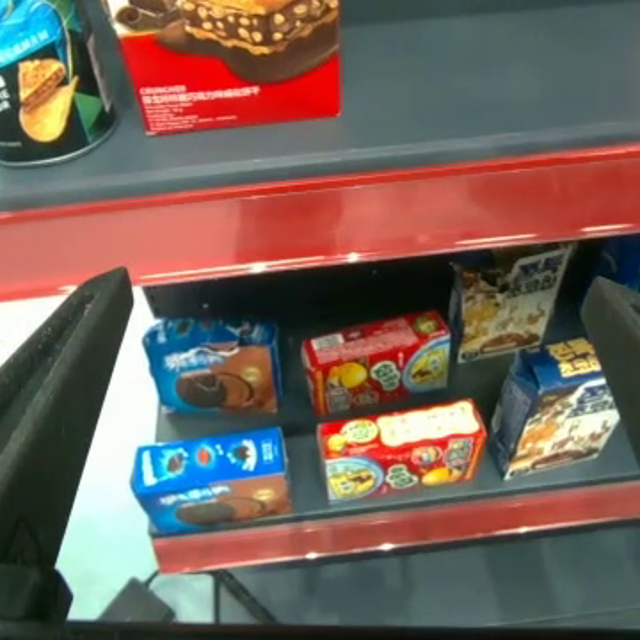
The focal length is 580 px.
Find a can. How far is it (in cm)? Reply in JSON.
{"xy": [9, 47], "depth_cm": 23.8}
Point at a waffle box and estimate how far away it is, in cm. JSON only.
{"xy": [553, 416], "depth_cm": 50.2}
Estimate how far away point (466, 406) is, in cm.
54.1
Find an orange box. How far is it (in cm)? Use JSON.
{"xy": [408, 450], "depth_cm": 52.5}
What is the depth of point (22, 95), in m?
0.251
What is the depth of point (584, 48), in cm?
31.1
